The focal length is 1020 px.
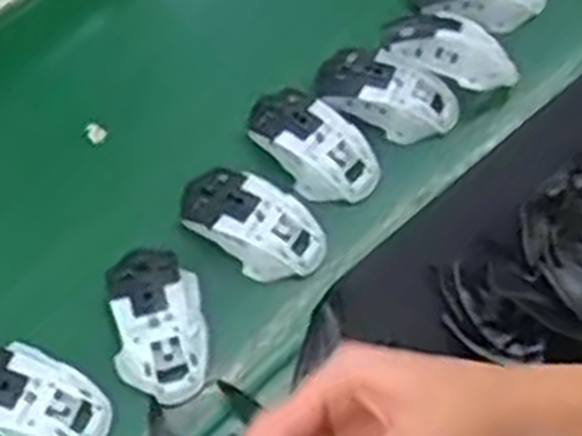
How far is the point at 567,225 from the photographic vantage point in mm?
766

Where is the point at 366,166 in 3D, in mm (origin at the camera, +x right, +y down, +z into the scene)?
(61, -42, 815)

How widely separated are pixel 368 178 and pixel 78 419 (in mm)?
290

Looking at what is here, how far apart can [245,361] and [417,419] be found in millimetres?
314

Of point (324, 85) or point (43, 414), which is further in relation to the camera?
point (324, 85)

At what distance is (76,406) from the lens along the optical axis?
711 mm

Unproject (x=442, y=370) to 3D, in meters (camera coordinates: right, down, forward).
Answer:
(0.069, 0.069, 0.463)

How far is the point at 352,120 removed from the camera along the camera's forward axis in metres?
0.845

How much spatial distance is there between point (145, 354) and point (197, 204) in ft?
0.424

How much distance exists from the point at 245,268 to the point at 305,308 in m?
0.057

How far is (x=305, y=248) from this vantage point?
77.6 centimetres

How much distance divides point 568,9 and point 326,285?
0.519 m

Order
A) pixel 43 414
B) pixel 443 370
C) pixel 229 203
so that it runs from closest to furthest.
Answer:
pixel 443 370 < pixel 43 414 < pixel 229 203

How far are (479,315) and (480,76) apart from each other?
207 mm

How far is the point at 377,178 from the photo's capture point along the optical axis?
32.20 inches

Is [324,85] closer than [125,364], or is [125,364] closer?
[125,364]

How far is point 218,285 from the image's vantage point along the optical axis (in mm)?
773

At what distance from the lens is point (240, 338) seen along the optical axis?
2.455 feet

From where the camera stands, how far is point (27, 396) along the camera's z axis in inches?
27.61

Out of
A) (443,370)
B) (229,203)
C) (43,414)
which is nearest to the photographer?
(443,370)

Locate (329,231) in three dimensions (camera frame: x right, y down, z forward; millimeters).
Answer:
(30, 10, 795)

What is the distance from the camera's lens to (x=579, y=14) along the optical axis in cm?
110.7

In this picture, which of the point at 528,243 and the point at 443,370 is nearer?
the point at 443,370
